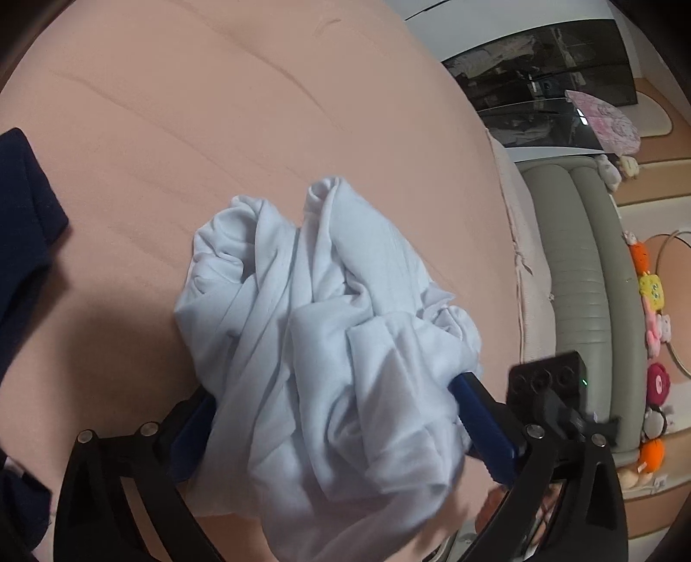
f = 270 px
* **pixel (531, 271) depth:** 77.2 cm
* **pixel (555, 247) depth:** 92.0 cm
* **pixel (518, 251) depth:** 72.6 cm
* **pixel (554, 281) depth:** 89.2 cm
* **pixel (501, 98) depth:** 129.6 cm
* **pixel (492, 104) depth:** 137.9 cm
